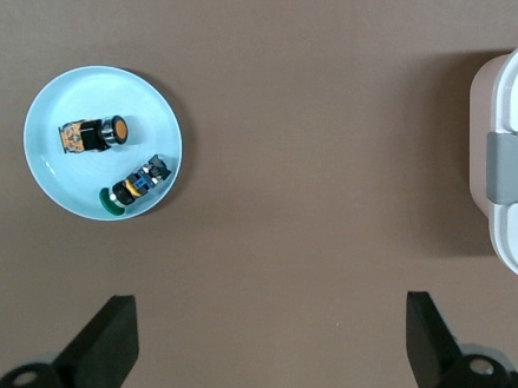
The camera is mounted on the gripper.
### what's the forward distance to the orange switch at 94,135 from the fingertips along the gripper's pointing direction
357 mm in the pointing direction.

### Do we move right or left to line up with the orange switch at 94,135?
left

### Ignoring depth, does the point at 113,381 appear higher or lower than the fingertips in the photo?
In the photo, the point at 113,381 appears lower than the fingertips.

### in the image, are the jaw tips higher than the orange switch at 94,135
No.

